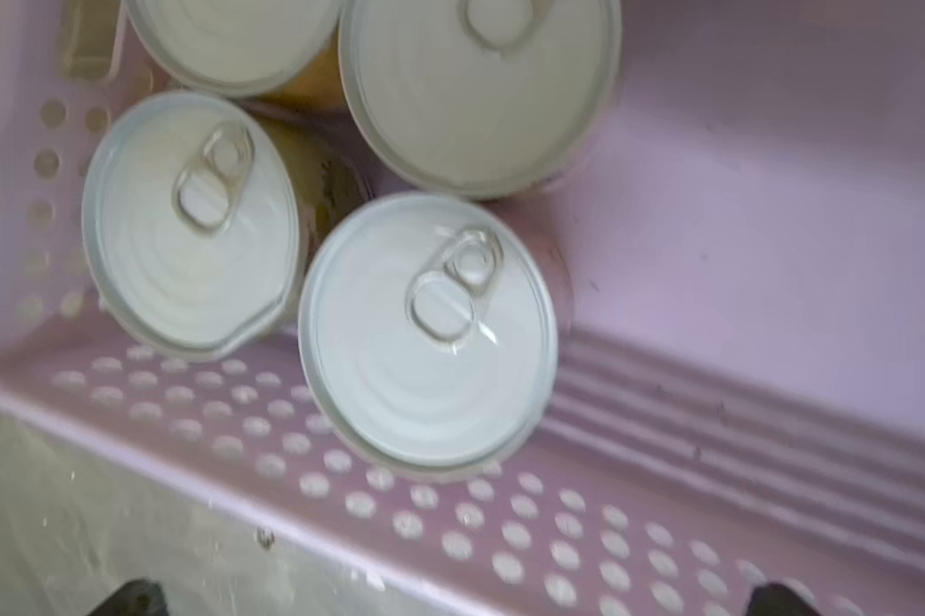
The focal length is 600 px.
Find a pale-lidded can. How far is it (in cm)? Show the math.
Pixel: (215, 200)
Edges: (132, 334), (264, 118)
Apparent size = √((264 - 132)² + (334 - 118)²) = 253 px
Actual size ≈ 7.8 cm
Distance from the camera = focal length · actual size / apparent size = 600 · 7.8 / 253 = 18.5 cm
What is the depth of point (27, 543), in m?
0.294
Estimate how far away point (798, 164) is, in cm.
19.5
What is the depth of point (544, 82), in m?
0.154
